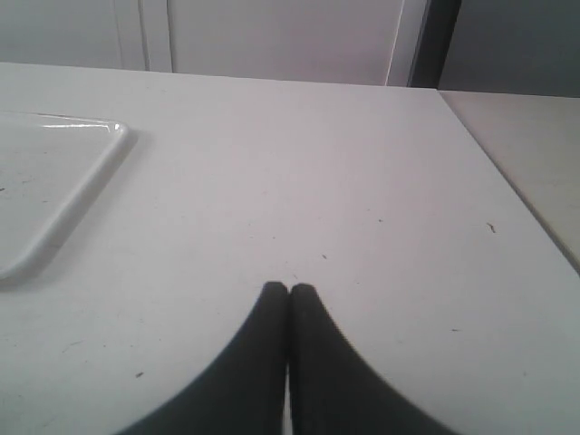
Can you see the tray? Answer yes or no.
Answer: Yes
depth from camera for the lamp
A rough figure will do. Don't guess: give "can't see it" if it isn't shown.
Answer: can't see it
